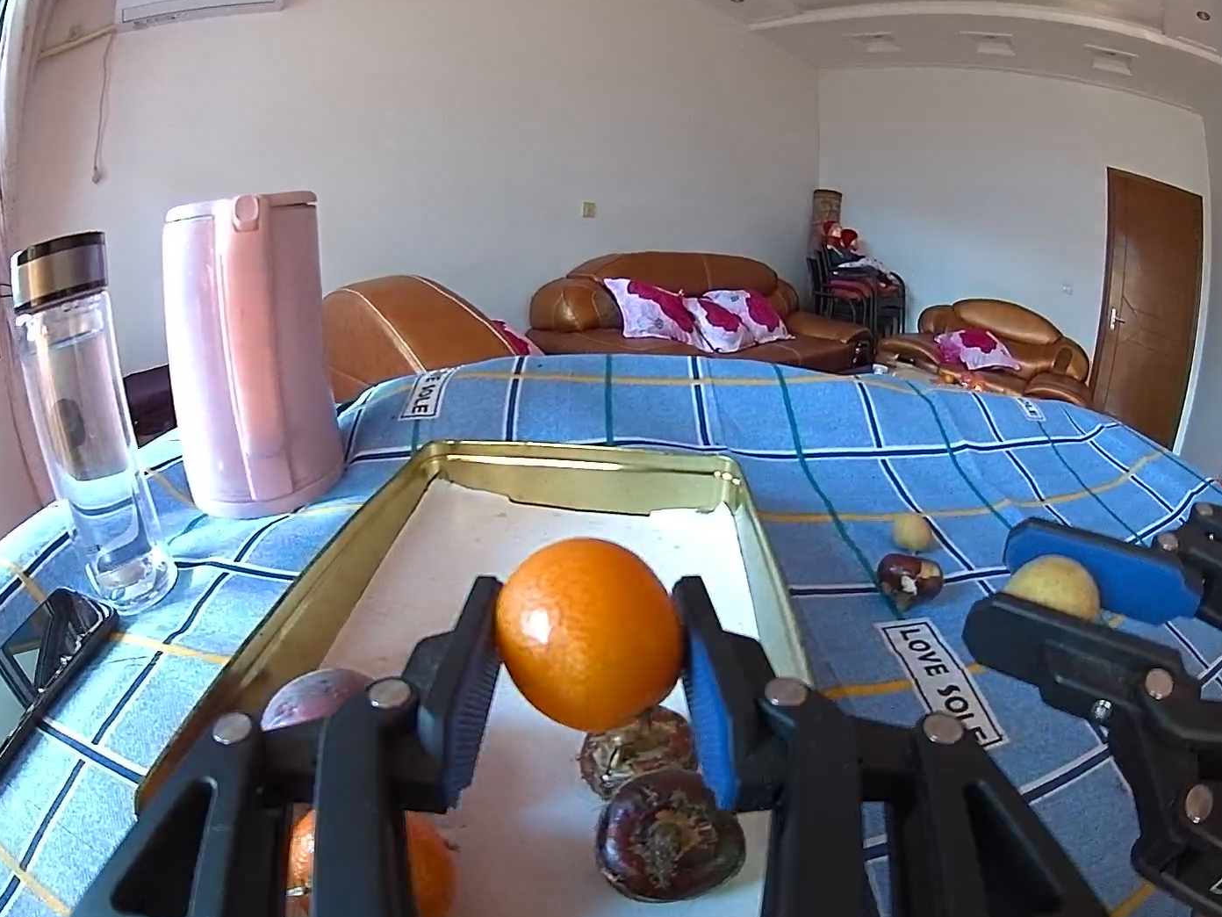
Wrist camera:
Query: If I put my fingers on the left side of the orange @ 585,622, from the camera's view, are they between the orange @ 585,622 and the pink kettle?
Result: yes
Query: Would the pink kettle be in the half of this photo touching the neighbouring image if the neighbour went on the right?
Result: no
